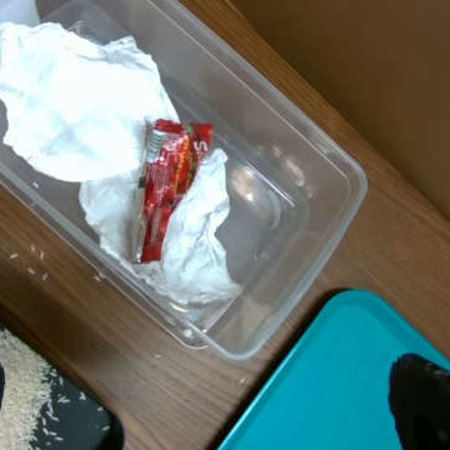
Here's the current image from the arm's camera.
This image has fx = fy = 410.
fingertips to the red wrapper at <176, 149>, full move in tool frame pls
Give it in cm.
Left 2.0 cm, down 2.6 cm, forward 28.6 cm.

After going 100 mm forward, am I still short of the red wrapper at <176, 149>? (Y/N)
Y.

